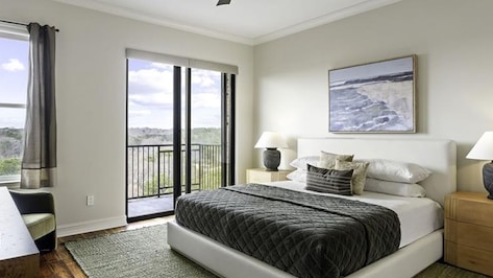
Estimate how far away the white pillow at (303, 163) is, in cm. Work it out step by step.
Opposite edges: (289, 164), (319, 161)
Actual size: about 37.8 cm
Size in the image = sqrt((319 - 289)^2 + (164 - 161)^2) = 30 px
Focal length: about 320 px
Distance = focal length * actual size / size in the image = 320 * 37.8 / 30 = 403.2 cm
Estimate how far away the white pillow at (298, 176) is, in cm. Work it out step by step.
Opposite edges: (286, 176), (306, 176)
Actual size: about 25.2 cm
Size in the image = 306 - 286 = 20 px
Distance = focal length * actual size / size in the image = 320 * 25.2 / 20 = 403.2 cm
